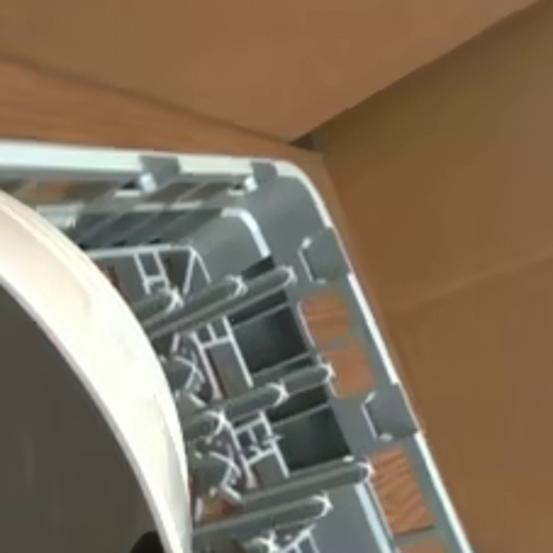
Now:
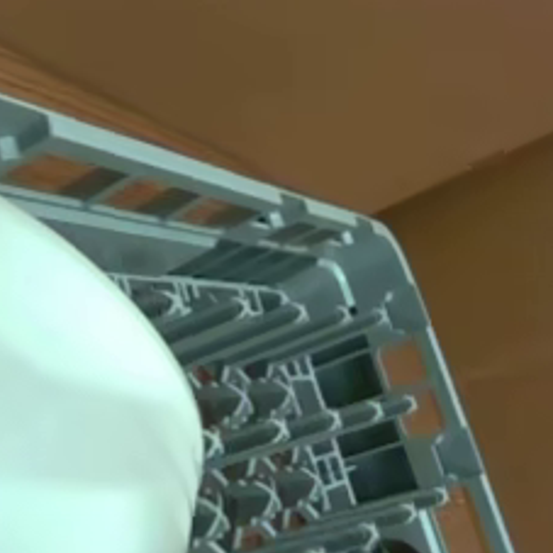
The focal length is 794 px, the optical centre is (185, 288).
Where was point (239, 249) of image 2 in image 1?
[114, 218]
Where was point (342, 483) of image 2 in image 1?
[270, 453]
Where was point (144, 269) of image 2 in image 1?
out of view
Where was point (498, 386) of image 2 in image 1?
[450, 308]
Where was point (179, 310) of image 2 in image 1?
hidden
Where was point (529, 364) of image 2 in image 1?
[482, 283]
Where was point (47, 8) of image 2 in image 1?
out of view
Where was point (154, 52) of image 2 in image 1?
out of view
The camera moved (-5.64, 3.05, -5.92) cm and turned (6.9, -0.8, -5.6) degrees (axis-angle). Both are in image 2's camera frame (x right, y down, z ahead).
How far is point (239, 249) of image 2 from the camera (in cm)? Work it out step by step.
Match in image 1: (114, 218)
Lens distortion: small
Corrected for the turn = (114, 218) rotated by (-6.9, 0.8, 5.6) degrees = (128, 308)
Shift in x = 128 - 239 = -111 px
Pixels from centre = 128 - 185 = -57 px
Depth = (focal length * move right - pixels from centre * move ahead) / shift = (794 * (-5.64) - (-57) * (-5.92)) / (-111) = (-4478.16 - 337.44) / (-111) = -4815.6 / (-111) = 43.4 cm
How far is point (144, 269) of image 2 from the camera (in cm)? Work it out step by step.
Match in image 1: out of view, so can't triangulate
Depth ~ 39.3 cm
